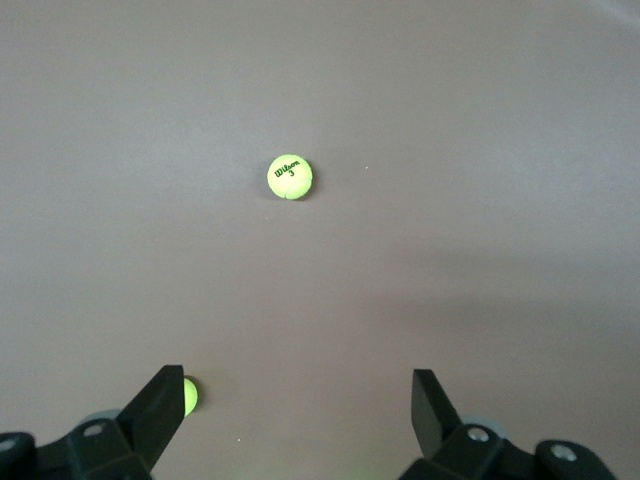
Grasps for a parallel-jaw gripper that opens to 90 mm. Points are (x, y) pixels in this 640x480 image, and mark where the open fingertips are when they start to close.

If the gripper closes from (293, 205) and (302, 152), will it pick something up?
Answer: Yes

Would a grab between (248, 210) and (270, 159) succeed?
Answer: No

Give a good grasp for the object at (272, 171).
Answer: [[280, 202], [302, 151]]

